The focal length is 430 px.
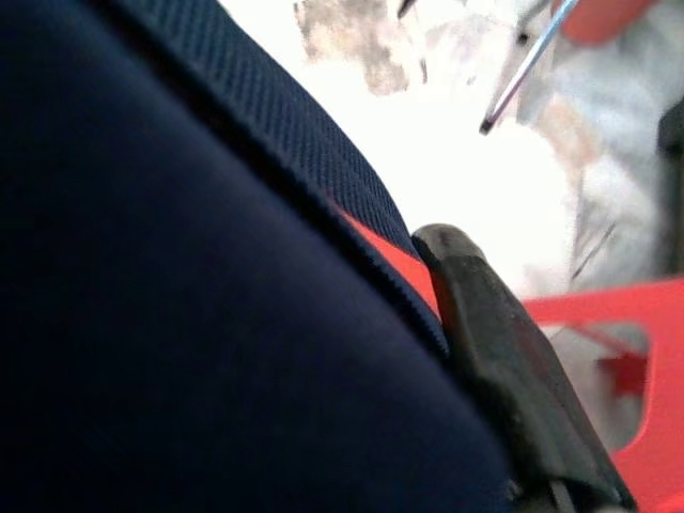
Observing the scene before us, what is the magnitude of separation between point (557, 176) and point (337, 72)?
559mm

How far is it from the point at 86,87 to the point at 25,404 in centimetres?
5.3

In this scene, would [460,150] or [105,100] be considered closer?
[105,100]

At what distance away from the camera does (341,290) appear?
67 millimetres

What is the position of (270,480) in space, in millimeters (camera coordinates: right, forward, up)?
(-9, 55, -29)

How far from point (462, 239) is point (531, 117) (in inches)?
43.46

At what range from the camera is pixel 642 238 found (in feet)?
3.31

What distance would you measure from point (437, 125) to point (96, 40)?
38.13 inches

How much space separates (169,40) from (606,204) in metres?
1.16

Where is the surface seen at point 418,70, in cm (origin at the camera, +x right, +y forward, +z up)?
(17.6, 101.9, 41.8)

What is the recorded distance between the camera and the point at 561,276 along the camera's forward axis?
0.93 metres

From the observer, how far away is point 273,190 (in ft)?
0.22

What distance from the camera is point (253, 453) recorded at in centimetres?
5.5

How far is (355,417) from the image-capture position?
6.1 centimetres

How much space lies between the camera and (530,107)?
1.06 m

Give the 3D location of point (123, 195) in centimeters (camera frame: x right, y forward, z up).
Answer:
(-3.7, 7.4, 0.9)

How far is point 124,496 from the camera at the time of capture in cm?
7.1

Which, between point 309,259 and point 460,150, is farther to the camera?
point 460,150

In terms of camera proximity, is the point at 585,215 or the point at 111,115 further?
the point at 585,215

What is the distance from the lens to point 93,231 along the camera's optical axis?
2.86 inches
